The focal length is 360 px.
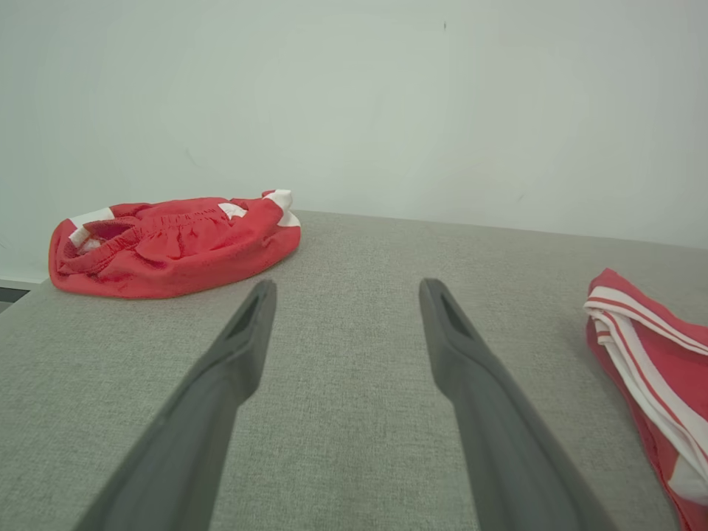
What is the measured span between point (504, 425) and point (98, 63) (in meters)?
0.773

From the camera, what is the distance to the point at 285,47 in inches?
21.94

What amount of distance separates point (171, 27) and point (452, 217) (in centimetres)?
55.6

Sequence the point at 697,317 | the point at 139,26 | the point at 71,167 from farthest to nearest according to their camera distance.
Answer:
1. the point at 71,167
2. the point at 139,26
3. the point at 697,317

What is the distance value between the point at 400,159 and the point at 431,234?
0.231 m

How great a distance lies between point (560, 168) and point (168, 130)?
0.680 metres

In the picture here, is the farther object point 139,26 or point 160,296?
point 139,26

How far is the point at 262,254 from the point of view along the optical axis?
323 millimetres

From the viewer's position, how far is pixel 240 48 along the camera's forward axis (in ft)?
1.837

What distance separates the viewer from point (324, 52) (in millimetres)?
558

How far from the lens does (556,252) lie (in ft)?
1.381

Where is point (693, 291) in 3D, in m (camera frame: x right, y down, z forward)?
(0.352, 0.027, 0.364)

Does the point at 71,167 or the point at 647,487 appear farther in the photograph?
the point at 71,167

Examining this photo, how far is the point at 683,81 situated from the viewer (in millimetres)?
551

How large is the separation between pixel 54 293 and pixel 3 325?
0.047 metres

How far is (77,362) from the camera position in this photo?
0.241 meters

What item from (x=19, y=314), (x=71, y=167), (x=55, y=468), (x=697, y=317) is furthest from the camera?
(x=71, y=167)

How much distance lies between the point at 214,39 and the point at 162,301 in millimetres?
465

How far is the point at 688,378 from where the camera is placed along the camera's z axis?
0.221 metres

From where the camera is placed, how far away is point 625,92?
563 millimetres

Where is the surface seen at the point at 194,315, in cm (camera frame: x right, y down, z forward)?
(-12.8, 4.0, 28.2)

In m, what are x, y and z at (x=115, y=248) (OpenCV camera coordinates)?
(-0.216, -0.016, 0.316)

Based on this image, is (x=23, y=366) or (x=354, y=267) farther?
(x=354, y=267)
